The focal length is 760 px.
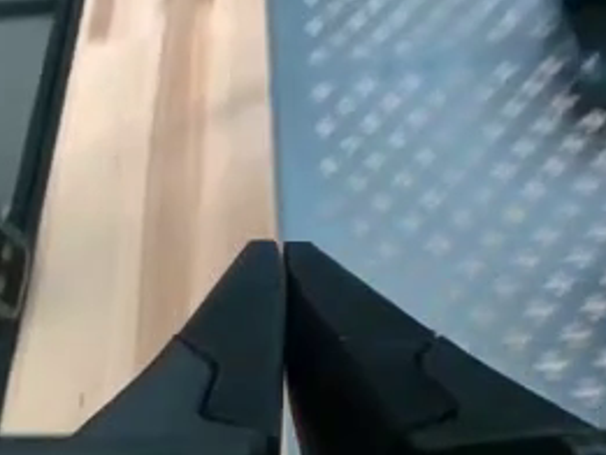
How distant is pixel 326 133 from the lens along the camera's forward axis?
26.5cm

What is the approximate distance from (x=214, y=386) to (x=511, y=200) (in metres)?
0.196

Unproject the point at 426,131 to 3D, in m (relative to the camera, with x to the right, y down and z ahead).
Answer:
(0.041, -0.033, 0.262)

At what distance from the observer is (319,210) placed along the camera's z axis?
0.252 m

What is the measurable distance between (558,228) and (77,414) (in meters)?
0.258

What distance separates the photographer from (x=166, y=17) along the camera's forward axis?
1.662 feet

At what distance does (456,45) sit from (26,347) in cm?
27.4

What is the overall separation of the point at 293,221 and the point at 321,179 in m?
0.018

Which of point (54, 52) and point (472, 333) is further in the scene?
point (54, 52)

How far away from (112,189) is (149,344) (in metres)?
0.102

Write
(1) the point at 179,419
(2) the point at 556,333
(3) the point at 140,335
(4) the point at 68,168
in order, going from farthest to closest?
(4) the point at 68,168 > (3) the point at 140,335 > (2) the point at 556,333 > (1) the point at 179,419

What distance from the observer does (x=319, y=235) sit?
247mm

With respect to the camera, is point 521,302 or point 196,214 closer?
point 521,302

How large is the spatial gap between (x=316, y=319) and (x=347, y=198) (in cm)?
17.1

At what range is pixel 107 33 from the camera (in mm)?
505

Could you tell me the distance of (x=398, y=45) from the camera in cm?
28.0

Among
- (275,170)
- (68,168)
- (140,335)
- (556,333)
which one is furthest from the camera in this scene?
(68,168)

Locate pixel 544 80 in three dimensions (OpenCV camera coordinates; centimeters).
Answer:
(8.3, -5.2, 26.7)

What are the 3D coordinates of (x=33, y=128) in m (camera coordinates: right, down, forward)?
(-0.176, -0.064, 0.474)

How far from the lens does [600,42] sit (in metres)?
0.265

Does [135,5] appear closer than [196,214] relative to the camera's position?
No

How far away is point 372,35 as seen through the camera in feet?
0.929

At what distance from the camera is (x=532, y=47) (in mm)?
274
